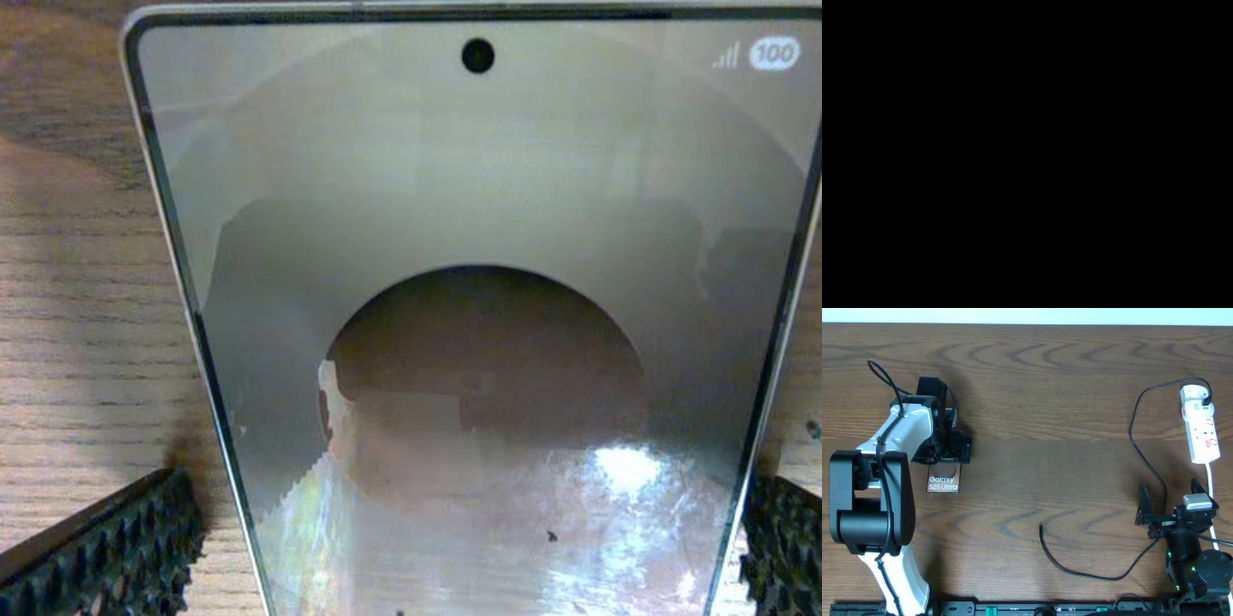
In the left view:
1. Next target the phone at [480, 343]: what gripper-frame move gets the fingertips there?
Move 0.1 centimetres right, 3.3 centimetres up and 0.2 centimetres back.
